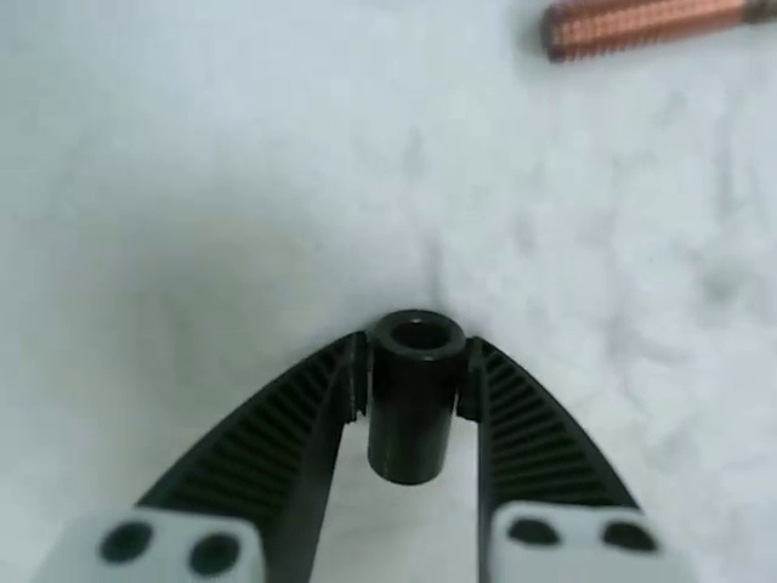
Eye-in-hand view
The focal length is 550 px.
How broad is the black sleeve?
0.019m
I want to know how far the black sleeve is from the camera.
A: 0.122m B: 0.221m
A
